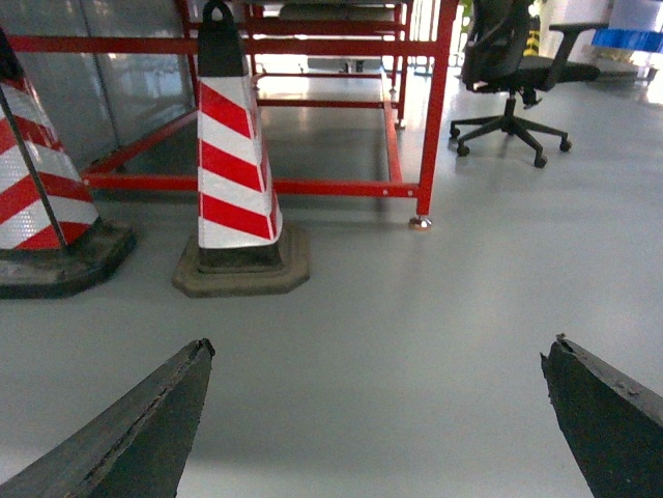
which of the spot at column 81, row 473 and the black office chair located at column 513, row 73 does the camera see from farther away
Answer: black office chair located at column 513, row 73
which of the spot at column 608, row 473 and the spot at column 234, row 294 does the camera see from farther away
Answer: spot at column 234, row 294
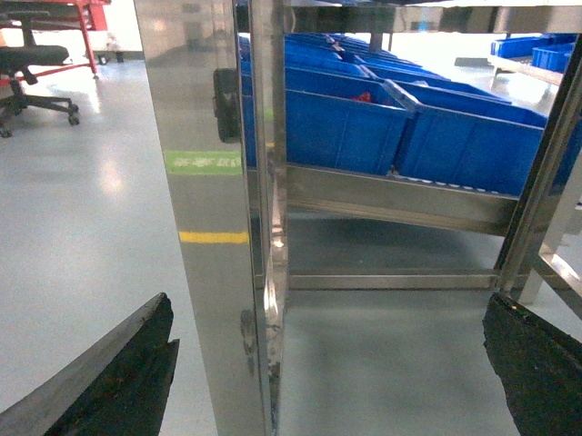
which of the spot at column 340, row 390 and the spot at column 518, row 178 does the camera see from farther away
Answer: spot at column 518, row 178
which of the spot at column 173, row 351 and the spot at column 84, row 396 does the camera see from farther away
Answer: spot at column 173, row 351
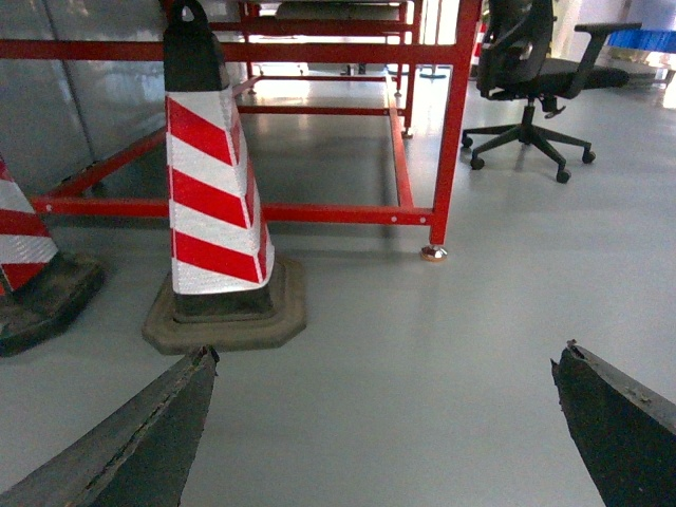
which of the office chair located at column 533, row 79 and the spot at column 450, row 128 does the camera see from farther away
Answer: office chair located at column 533, row 79
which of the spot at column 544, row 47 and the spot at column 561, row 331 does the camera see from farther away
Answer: spot at column 544, row 47
